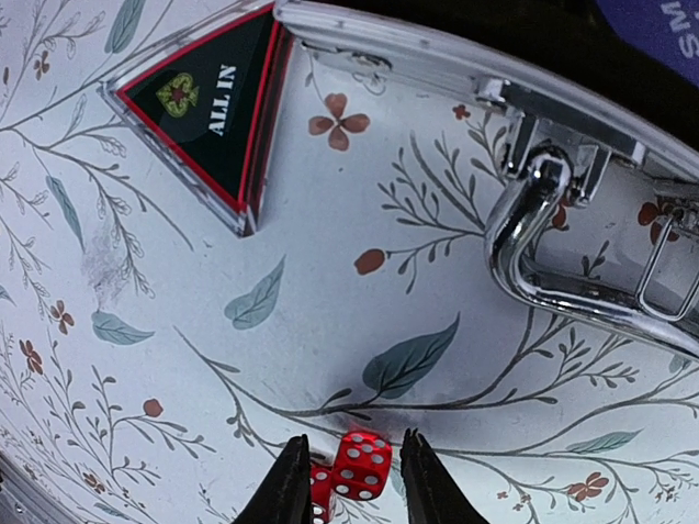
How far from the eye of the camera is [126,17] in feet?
0.297

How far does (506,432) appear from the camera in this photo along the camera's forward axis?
3.89 inches

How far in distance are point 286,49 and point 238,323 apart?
0.252 ft

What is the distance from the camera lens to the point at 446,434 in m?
0.102

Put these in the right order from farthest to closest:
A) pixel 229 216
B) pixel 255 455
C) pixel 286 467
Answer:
pixel 255 455 > pixel 229 216 > pixel 286 467

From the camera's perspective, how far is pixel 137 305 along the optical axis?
0.111 meters

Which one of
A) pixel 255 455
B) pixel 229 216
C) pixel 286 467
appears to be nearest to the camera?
pixel 286 467

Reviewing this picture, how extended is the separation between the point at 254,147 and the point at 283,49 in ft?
0.088

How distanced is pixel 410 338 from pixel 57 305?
0.137 m

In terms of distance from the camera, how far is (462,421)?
0.329ft

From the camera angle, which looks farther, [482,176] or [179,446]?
[179,446]

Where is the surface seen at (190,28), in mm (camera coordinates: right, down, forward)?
(-46, -67, 87)

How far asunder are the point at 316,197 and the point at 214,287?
0.040 m

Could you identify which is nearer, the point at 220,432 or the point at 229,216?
the point at 229,216

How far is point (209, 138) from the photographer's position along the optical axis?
0.091 meters

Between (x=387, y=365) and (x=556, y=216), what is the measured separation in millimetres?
60

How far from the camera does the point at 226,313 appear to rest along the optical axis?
4.14 inches

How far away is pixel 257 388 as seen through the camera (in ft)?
0.358

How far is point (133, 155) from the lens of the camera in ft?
0.328

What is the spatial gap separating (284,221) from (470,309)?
0.053 m

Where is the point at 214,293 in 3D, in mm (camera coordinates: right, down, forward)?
(-39, 9, 105)

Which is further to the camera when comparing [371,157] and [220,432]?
[220,432]

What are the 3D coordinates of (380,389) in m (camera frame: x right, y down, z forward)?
(0.009, 0.036, 0.102)
